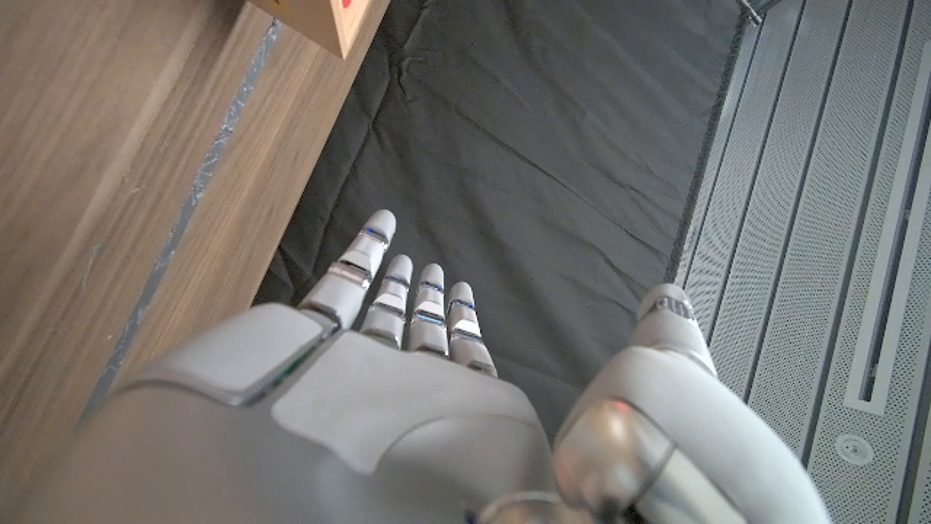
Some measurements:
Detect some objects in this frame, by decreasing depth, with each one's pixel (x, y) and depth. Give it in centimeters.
- grey perforated metal panel: [725, 214]; 157.6 cm
- grey perforated metal panel: [739, 325]; 135.8 cm
- grey perforated metal panel: [797, 341]; 116.3 cm
- black fabric sheet: [546, 155]; 71.2 cm

